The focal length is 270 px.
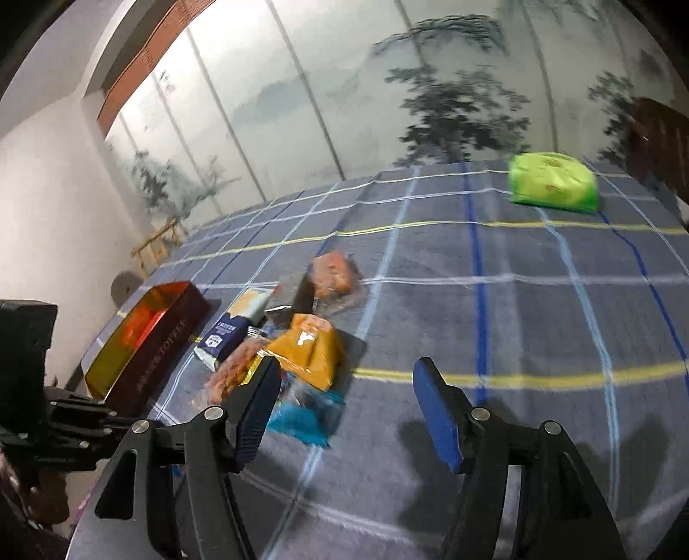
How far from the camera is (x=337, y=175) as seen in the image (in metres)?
1.158

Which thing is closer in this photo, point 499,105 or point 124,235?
point 499,105

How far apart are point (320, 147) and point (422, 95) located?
20.32 inches

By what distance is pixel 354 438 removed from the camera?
0.161 meters

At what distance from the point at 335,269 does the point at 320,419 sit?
16.9cm

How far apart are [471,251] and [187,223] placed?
213.6cm

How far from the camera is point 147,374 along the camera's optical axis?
261mm

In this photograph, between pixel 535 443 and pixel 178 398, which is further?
pixel 178 398

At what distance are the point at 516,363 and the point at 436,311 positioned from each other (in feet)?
0.281

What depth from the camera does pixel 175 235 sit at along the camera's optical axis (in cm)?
136.1

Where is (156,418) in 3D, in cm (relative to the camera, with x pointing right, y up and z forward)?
(-22.0, -14.8, 22.5)

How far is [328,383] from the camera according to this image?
18.8cm

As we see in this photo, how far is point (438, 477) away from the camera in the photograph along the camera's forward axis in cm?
12.2

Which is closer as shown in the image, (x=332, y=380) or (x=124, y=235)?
(x=332, y=380)

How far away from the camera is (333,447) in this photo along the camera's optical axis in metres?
0.161

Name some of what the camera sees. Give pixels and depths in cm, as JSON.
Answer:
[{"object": "painted screen", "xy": [388, 108], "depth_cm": 85.4}]

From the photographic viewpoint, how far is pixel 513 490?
9.6cm

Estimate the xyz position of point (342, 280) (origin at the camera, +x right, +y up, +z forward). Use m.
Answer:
(-0.003, 0.012, 0.278)
